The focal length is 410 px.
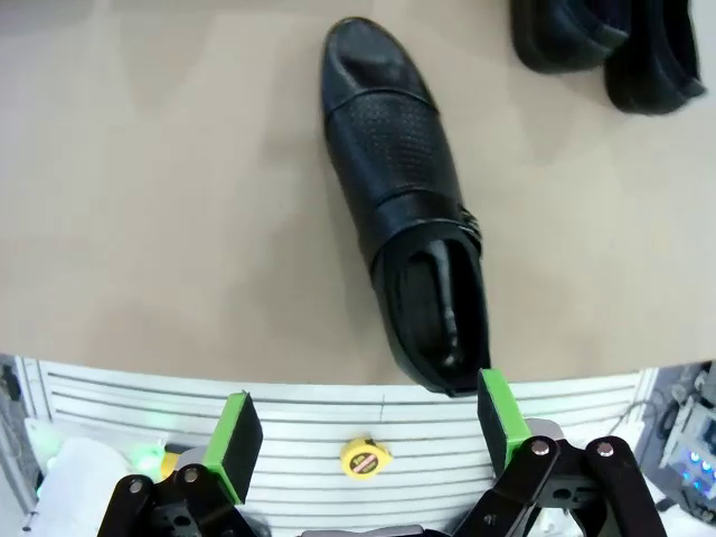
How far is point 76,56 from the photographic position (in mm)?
238

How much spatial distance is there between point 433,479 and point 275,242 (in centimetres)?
46.3

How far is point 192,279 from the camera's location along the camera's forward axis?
0.301 m

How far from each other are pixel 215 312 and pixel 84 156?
169 mm

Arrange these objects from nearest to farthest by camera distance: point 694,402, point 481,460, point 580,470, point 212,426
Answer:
1. point 580,470
2. point 212,426
3. point 481,460
4. point 694,402

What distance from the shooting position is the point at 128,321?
0.984 feet

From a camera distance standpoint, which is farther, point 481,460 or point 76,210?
point 481,460

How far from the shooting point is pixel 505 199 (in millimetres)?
328

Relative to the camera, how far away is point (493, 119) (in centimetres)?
31.0

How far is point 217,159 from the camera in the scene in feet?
0.929

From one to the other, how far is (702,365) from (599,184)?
2.318 m

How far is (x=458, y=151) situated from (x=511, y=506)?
0.930 ft

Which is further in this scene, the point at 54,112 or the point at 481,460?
the point at 481,460

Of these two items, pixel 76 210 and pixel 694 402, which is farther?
pixel 694 402

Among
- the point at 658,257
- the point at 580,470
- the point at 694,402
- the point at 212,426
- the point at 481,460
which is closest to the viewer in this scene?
the point at 580,470

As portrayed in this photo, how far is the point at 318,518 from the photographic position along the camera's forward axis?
0.552 m

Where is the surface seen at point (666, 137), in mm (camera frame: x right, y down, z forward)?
(340, -154, 342)

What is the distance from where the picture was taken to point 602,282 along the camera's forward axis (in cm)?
36.7

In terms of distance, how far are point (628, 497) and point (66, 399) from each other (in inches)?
23.94

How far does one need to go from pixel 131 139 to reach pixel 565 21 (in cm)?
33.6

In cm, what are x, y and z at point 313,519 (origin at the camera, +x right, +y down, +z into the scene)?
(-7.2, 37.9, 55.1)

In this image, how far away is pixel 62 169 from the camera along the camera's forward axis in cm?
26.0

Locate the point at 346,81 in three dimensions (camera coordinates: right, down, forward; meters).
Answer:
(-0.009, -0.129, 0.251)
